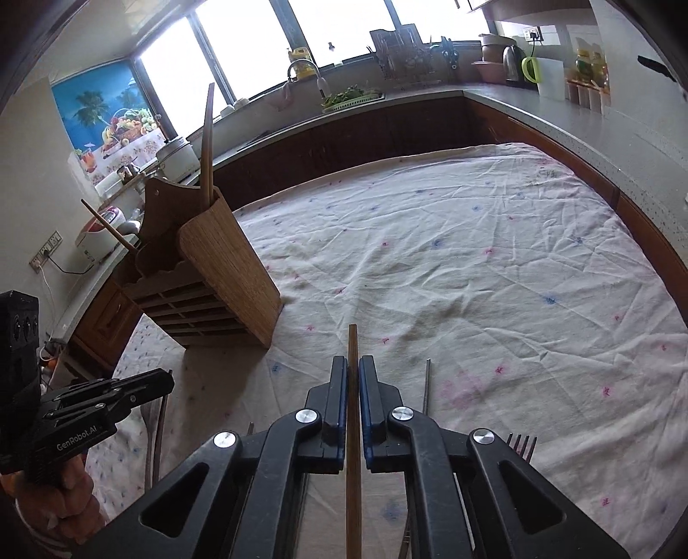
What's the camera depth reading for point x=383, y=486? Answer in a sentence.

The camera sees point x=383, y=486 at a depth of 13.4 centimeters.

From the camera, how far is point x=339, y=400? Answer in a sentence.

Along the camera's viewing axis, point x=339, y=400 is 8.4 centimeters out.

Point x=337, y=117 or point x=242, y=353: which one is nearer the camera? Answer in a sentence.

In this photo, of point x=337, y=117 and point x=242, y=353, the one closer to the camera is point x=242, y=353.

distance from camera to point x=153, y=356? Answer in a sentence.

Point x=153, y=356 lies at roughly 29.7 centimeters from the camera.

